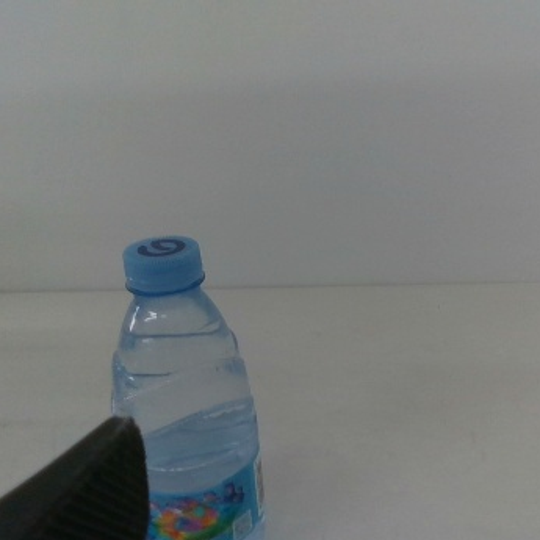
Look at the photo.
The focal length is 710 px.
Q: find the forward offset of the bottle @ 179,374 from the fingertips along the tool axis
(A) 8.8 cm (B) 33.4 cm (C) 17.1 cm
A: C
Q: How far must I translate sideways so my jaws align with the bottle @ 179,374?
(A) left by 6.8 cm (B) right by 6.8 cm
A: A
